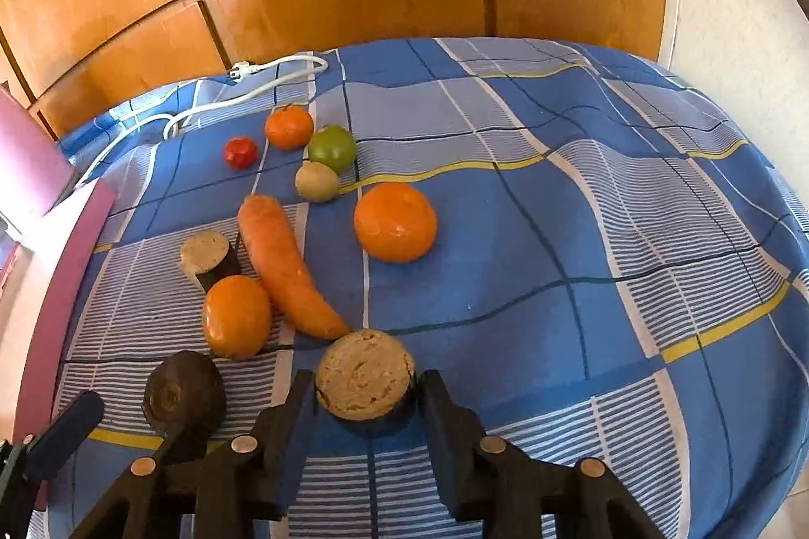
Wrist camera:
3D dist the dark-skinned cut chunk at (365, 382) to the blue checked cloth at (598, 244)	13.3 centimetres
the dark-skinned cut chunk breadth	3.4 centimetres
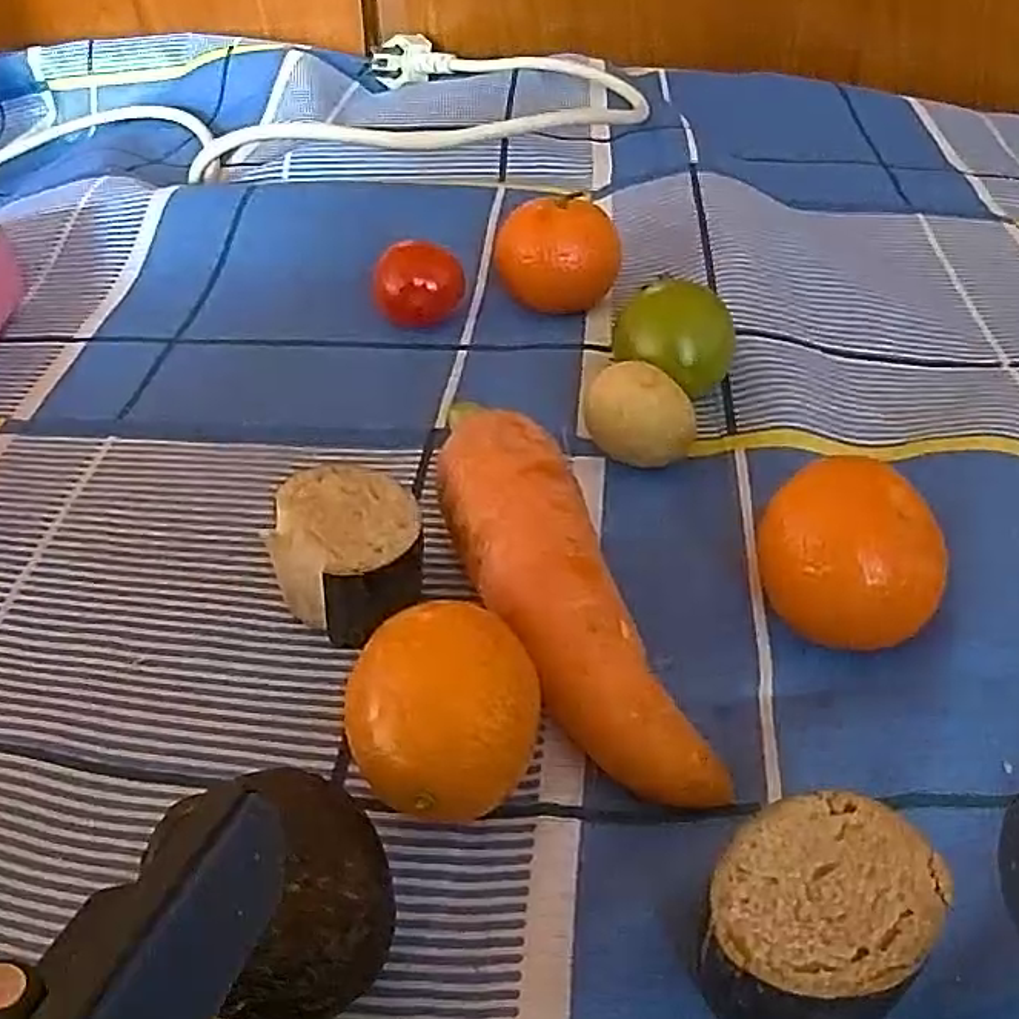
3D dist the pale yellow fruit at (638, 409) to the green fruit at (675, 334)	2.8 centimetres
the pale yellow fruit at (638, 409) breadth	2.8 centimetres
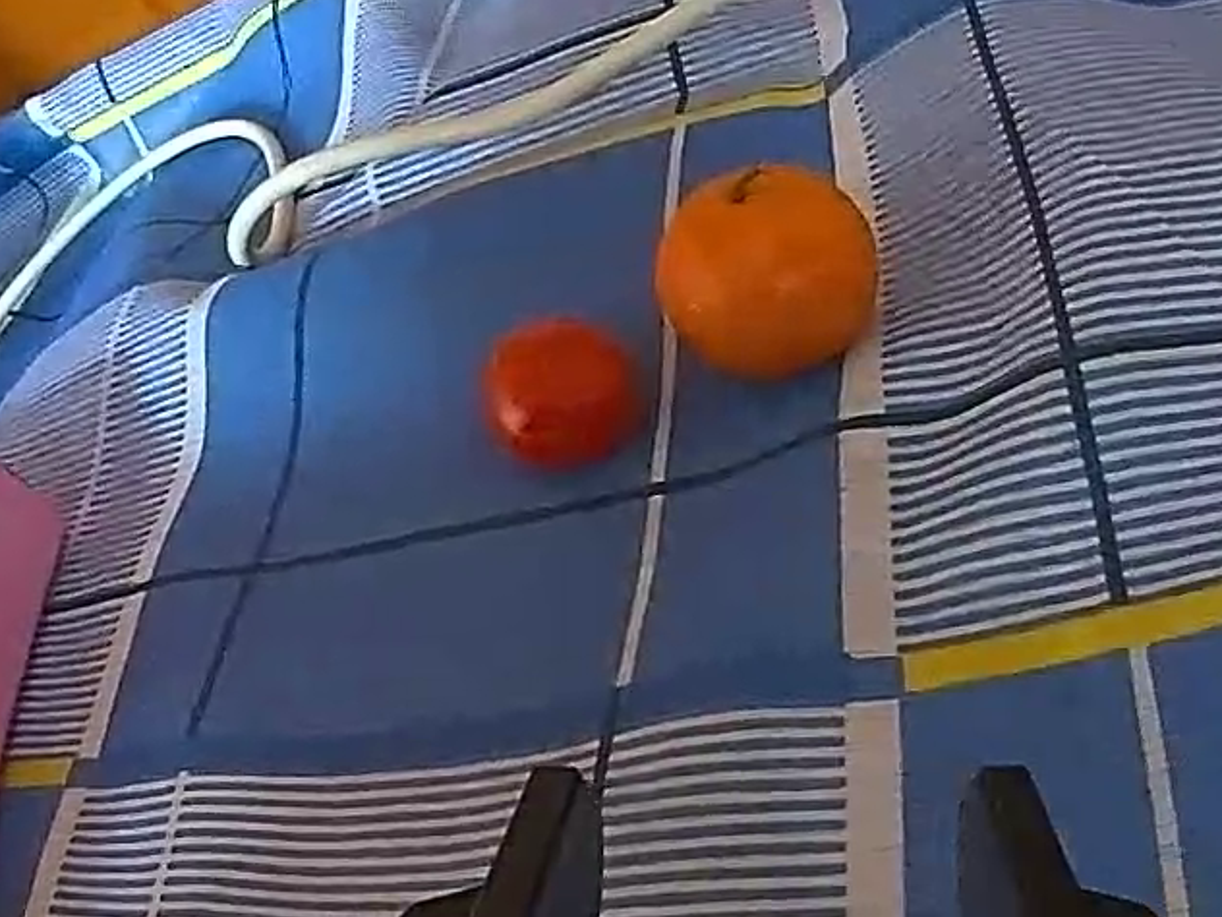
3D dist the red tomato at (559, 389) to the orange at (764, 266)	4.4 centimetres
the red tomato breadth	3.0 centimetres
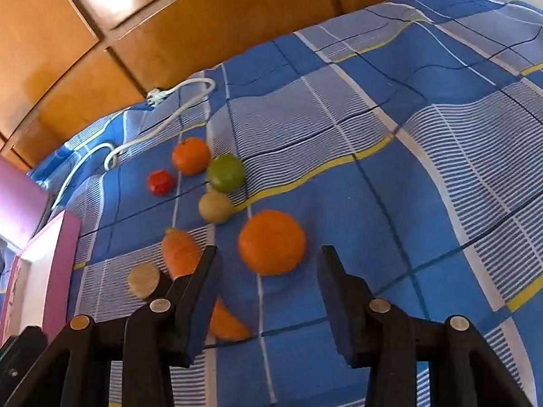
3D dist the carrot at (180, 254) to the blue checked cloth at (456, 143)	21.2 centimetres
the orange breadth	4.1 centimetres
